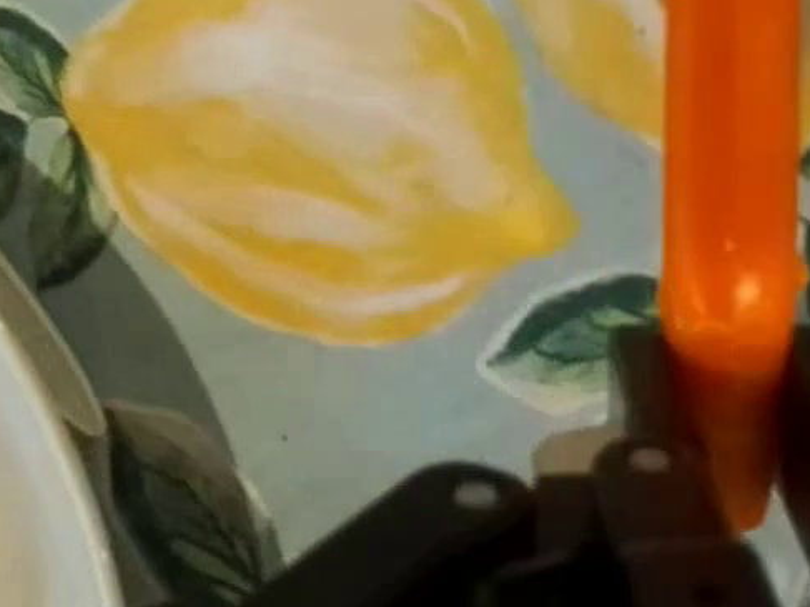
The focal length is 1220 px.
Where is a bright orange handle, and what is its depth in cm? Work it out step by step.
Location: (734, 4)
Edge pixels: (666, 119), (798, 122)
Size in the image = √((798 - 666)² + (122 - 119)²) = 132 px
True size ≈ 1.7 cm
Distance = focal length × true size / size in the image = 1220 × 1.7 / 132 = 15.7 cm
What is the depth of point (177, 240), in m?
0.21
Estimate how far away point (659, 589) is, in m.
0.10
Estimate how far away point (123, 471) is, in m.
0.22
